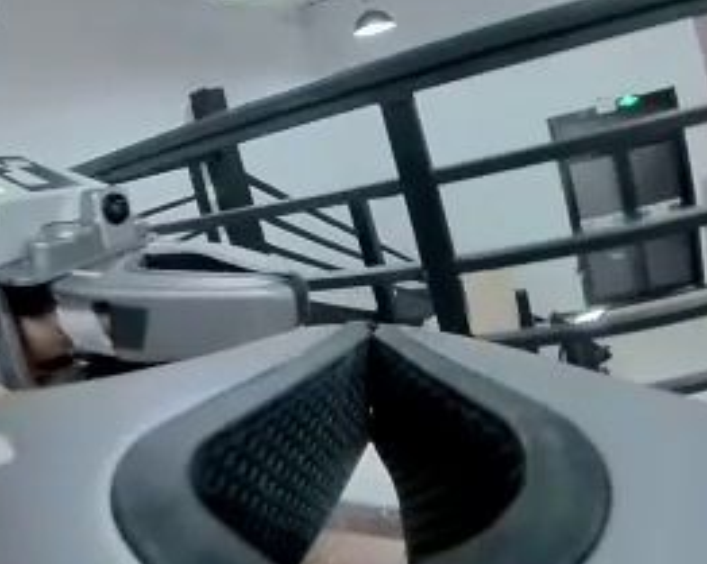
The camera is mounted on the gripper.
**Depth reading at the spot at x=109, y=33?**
2.66 m

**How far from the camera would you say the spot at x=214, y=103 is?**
2.07 m

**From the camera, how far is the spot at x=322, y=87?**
0.68 m

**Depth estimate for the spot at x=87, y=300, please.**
0.17 m

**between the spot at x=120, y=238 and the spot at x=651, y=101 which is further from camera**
The spot at x=651, y=101

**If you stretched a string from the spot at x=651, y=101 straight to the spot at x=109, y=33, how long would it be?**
6.28 m

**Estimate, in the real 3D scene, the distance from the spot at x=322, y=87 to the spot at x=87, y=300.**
0.63 m

